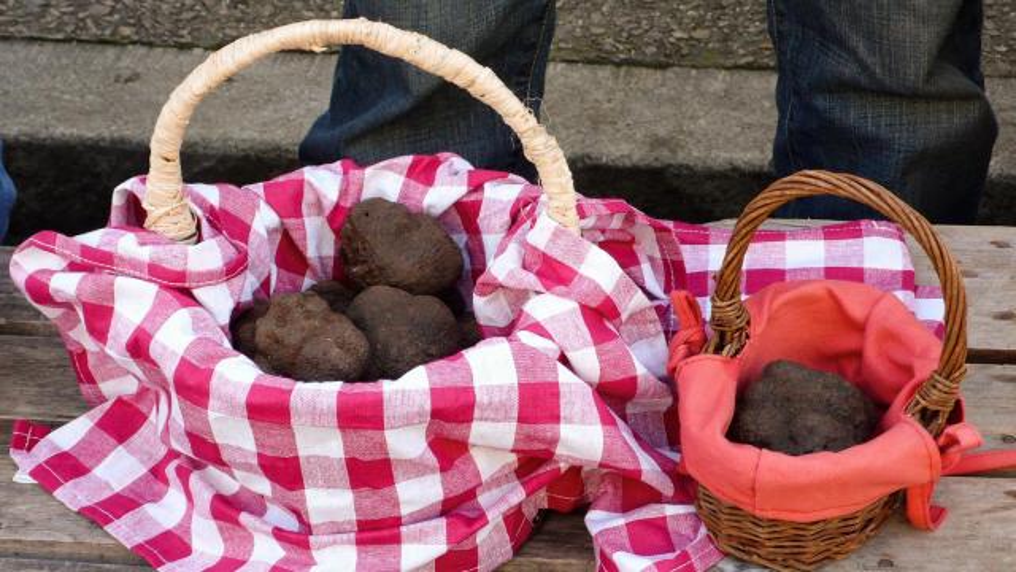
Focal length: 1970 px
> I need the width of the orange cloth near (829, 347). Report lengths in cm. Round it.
20
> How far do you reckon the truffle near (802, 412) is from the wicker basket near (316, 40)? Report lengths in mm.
410
